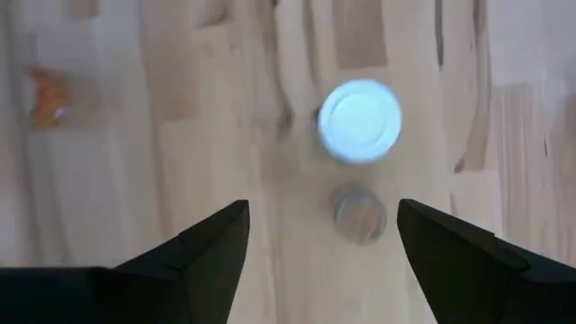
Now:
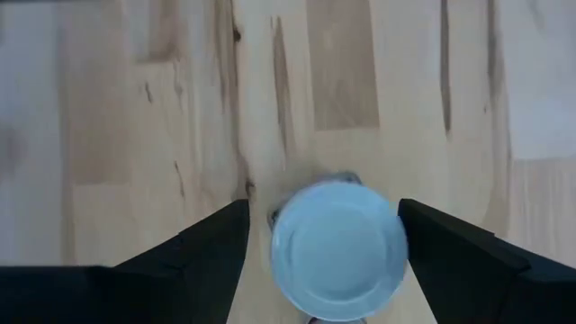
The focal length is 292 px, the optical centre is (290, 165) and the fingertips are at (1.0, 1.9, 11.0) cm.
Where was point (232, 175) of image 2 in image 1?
[276, 107]
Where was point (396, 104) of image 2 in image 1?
[400, 46]
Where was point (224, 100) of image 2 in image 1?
[267, 49]
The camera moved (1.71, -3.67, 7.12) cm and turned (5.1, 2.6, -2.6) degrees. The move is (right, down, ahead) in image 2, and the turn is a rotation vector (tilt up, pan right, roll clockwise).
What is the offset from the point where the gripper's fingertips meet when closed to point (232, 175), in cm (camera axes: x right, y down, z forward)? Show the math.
Same point in image 1: (276, 107)
Lens distortion: small
With the camera's turn undone = (276, 107) rotated by (-5.1, -2.6, 2.6) degrees = (265, 133)
Shift in y = 133 − 175 = -42 px
Pixels from centre = 133 − 165 = -32 px
Depth = (focal length × move down − pixels from centre × move ahead) / shift = (292 × (-3.67) − (-32) × 7.12) / (-42) = (-1071.64 − (-227.84)) / (-42) = -843.8 / (-42) = 20.1 cm
Right of the camera = (x − centre x) × depth / focal length = (232 − 290) × 20.1 / 292 = -4.0 cm
Down from the camera = (y − centre y) × depth / focal length = (175 − 165) × 20.1 / 292 = 0.7 cm
From the fingertips = (right, down, depth) − fingertips = (-4.0, 0.7, 20.1) − (1.0, 1.9, 11.0) = (-5.0, -1.2, 9.1) cm
Between the fingers? no
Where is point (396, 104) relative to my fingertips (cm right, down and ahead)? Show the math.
Same point in image 1: (400, 46)
Lens distortion: small
With the camera's turn undone = (400, 46) rotated by (-5.1, -2.6, 2.6) degrees = (386, 81)
Shift in y = 81 − 104 = -23 px
Pixels from centre = 81 − 165 = -84 px
Depth = (focal length × move down − pixels from centre × move ahead) / shift = (292 × (-3.67) − (-84) × 7.12) / (-23) = (-1071.64 − (-598.08)) / (-23) = -473.56 / (-23) = 20.6 cm
Right of the camera = (x − centre x) × depth / focal length = (396 − 290) × 20.6 / 292 = 7.5 cm
Down from the camera = (y − centre y) × depth / focal length = (104 − 165) × 20.6 / 292 = -4.3 cm
From the fingertips = (right, down, depth) − fingertips = (7.5, -4.3, 20.6) − (1.0, 1.9, 11.0) = (6.5, -6.2, 9.6) cm
Between the fingers? no
